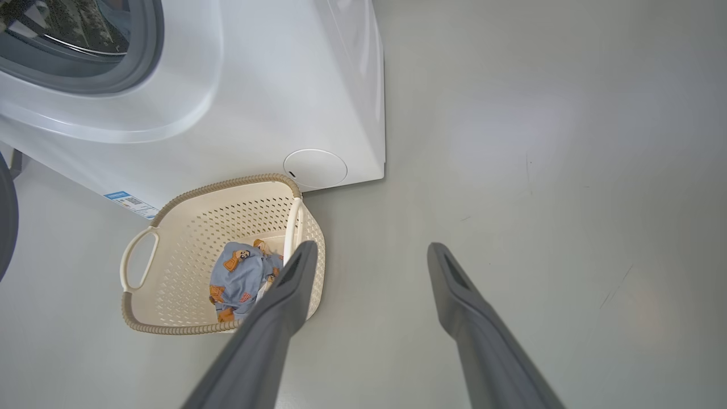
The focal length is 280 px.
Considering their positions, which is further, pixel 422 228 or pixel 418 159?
pixel 418 159

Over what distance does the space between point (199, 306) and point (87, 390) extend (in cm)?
31.4

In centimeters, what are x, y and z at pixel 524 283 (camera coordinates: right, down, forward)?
(21.2, 10.6, 36.7)

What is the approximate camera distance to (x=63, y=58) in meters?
0.365

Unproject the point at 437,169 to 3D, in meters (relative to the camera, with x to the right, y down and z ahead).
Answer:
(0.131, -0.060, 0.498)

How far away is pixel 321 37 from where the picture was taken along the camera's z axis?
0.937ft

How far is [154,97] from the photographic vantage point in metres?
0.369

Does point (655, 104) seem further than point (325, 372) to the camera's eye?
Yes

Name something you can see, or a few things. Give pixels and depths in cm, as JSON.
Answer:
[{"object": "round white cap", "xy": [315, 168], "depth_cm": 47.8}, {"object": "grey gasket", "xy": [142, 57], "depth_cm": 31.9}, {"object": "blue label", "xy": [128, 202], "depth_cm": 57.9}]

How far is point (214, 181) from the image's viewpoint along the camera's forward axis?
0.511 m

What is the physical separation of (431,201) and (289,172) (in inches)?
9.78

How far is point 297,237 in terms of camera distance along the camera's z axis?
356mm

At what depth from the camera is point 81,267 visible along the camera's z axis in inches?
27.18

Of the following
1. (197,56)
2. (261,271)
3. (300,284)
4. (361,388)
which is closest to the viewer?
(300,284)

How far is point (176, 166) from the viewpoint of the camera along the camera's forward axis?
471 mm

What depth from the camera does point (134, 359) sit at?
50.8cm

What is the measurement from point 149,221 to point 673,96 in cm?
109.3

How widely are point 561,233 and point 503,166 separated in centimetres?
13.6
